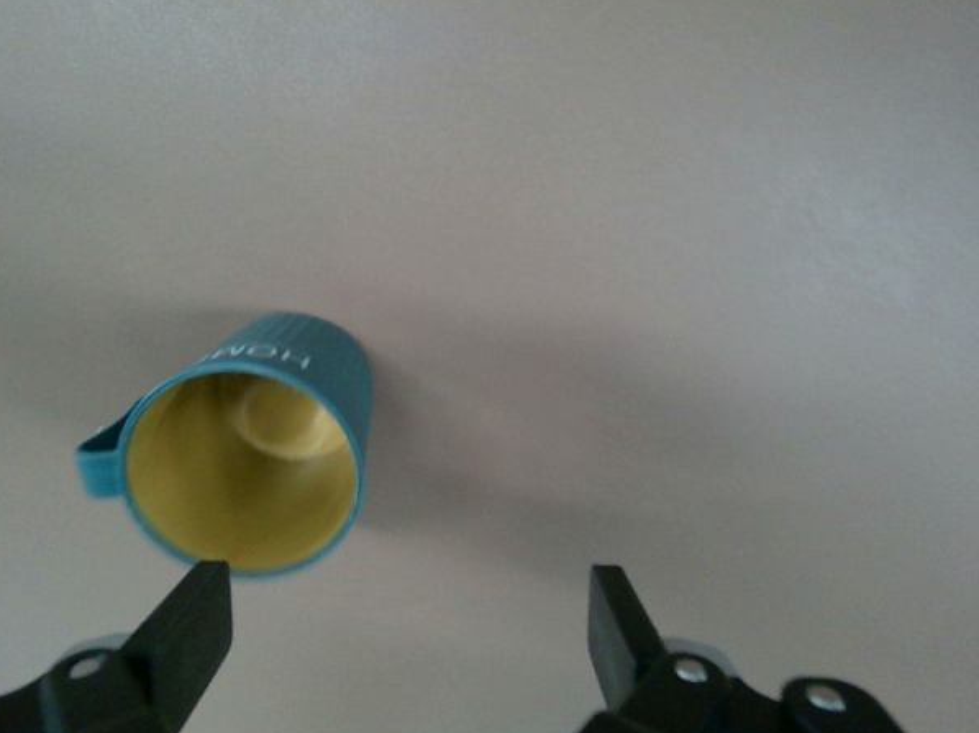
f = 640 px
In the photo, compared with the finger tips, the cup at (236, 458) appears higher.
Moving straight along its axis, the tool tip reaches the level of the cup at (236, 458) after 12.9 centimetres.
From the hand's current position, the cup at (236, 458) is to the left.
